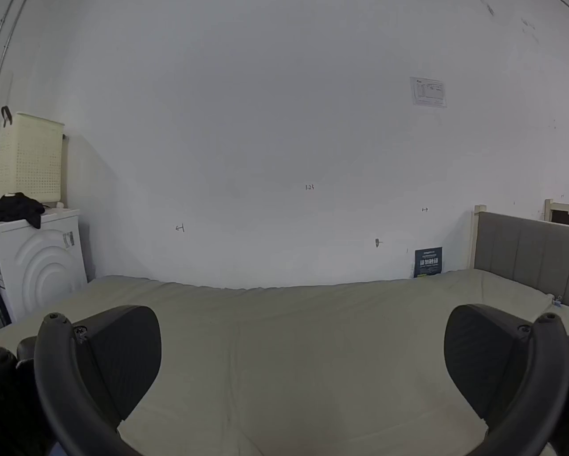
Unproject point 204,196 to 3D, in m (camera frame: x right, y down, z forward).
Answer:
(-0.390, -0.141, 1.179)

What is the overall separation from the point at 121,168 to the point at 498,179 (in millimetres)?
2179

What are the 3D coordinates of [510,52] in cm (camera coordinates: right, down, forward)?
(159.4, -116.1, 96.2)

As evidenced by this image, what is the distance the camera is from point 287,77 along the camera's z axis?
1067 mm

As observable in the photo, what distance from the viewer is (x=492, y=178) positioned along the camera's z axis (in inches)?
44.95

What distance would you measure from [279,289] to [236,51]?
1.182m

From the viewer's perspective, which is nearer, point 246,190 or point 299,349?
point 299,349

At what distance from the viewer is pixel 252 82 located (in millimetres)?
1074

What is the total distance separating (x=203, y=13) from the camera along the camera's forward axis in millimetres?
992

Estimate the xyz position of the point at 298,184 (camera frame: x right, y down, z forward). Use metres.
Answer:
(0.066, -0.200, 1.164)

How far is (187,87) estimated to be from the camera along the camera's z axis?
42.47 inches

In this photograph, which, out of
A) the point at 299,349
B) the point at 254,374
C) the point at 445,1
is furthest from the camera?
the point at 445,1

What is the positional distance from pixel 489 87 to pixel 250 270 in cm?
178.0

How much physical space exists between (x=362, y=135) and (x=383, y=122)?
0.132m

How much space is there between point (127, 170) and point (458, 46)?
2059 millimetres

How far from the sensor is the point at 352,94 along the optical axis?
1078 mm

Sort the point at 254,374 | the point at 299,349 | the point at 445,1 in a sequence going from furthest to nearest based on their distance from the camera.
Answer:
the point at 445,1, the point at 299,349, the point at 254,374

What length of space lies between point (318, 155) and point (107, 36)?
5.041ft

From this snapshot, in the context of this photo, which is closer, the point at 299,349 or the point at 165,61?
the point at 299,349

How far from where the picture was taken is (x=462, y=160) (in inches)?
44.40

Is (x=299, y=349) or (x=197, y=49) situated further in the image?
(x=197, y=49)

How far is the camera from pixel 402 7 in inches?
37.63

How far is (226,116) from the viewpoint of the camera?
1107mm
